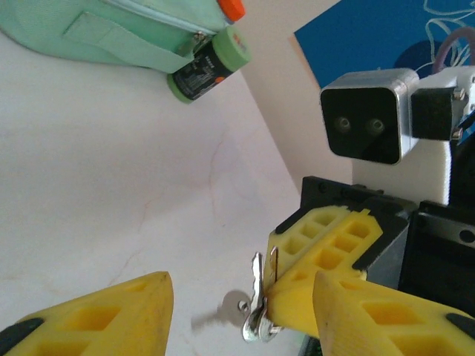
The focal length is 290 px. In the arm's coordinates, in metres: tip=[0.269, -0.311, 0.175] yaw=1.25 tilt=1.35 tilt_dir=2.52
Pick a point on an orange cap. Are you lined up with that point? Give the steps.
Orange cap: pixel (233, 14)
Going straight down, the gripper lands at: (22, 352)
Offset right in the image ≈ 0.042 m
Offset up in the image ≈ 0.421 m
Image right, in the arm's axes = (cos(yaw), sin(yaw)) = (cos(1.25), sin(1.25)) = (0.315, 0.949)
Image up, in the arm's axes = (-sin(yaw), cos(yaw)) = (-0.949, 0.315)
Move = offset right × image right + offset up × image up = 0.042 × (0.315, 0.949) + 0.421 × (-0.949, 0.315) = (-0.386, 0.172) m
Goal = tip + move = (0.269, -0.311) + (-0.386, 0.172) = (-0.117, -0.139) m
Distance to move = √((-0.386)² + 0.172²) = 0.423 m
Lined up (within 0.02 m)? 0.423 ≥ 0.02, so no
